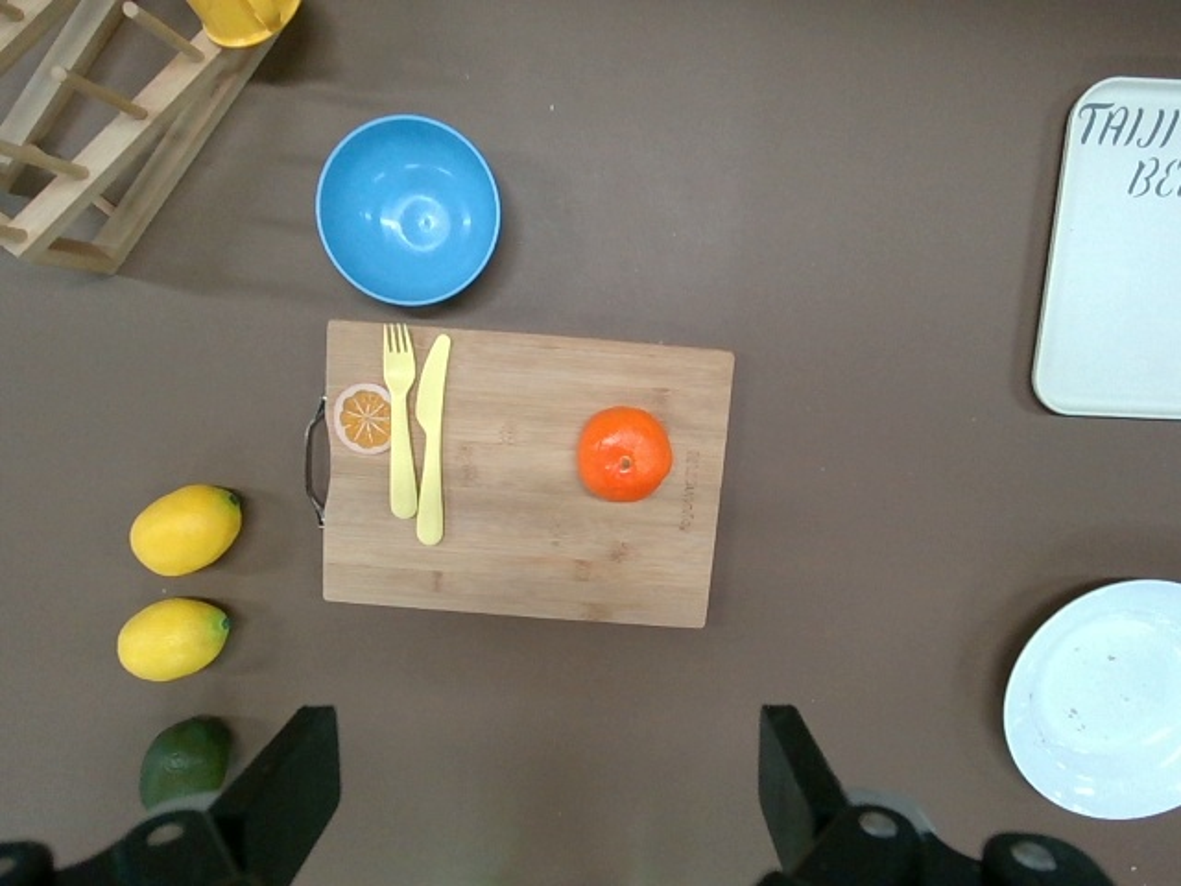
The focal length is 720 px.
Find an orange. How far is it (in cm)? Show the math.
Pixel: (624, 451)
Endpoints: (578, 454), (672, 454)
Apparent span = 672 - 578 = 94 px
Real span ≈ 7.2 cm
Distance from the camera = focal length × real span / apparent span = 720 × 7.2 / 94 = 55.1 cm
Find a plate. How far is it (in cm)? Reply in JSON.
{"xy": [1093, 696], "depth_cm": 63.8}
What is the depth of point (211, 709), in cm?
63.7
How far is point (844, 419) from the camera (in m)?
0.604
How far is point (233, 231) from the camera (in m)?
0.573
